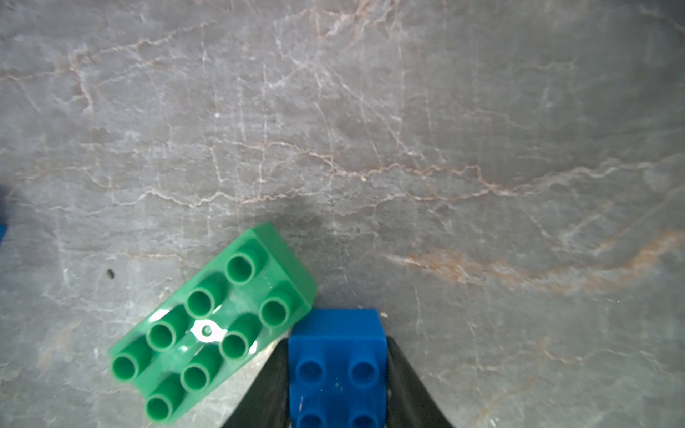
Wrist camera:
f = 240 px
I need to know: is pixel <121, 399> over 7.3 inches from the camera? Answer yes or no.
no
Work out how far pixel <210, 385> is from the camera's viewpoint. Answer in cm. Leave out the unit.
7.8
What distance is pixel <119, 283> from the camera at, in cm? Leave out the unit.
9.8
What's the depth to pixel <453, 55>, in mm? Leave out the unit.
88
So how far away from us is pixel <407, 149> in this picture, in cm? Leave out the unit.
9.1
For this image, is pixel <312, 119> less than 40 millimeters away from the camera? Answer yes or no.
no
